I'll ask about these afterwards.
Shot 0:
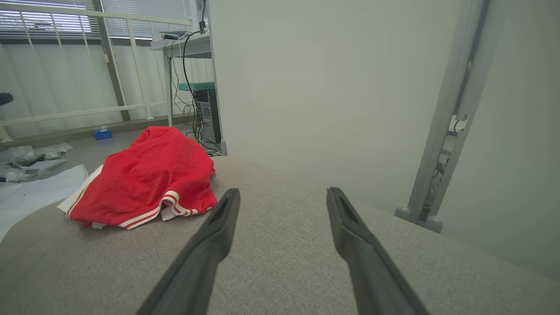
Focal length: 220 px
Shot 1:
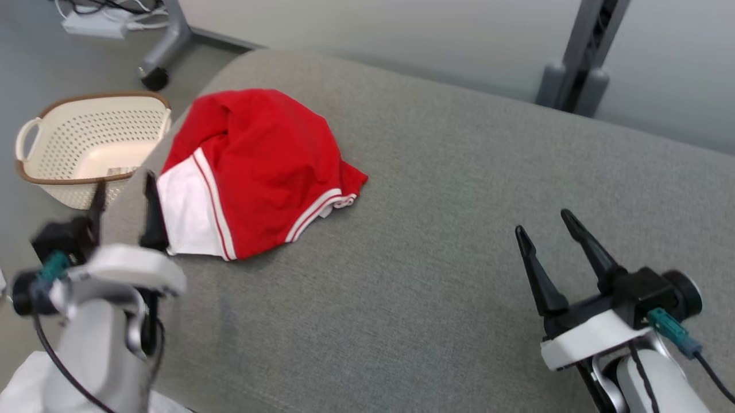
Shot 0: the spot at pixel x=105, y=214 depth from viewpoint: 28.5cm
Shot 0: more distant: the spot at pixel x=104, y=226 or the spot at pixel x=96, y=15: The spot at pixel x=96, y=15
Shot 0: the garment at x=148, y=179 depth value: 32.2cm
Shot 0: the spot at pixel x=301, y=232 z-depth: 28.8cm
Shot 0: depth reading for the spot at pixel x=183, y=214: 30.4cm
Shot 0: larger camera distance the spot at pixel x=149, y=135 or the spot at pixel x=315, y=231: The spot at pixel x=149, y=135
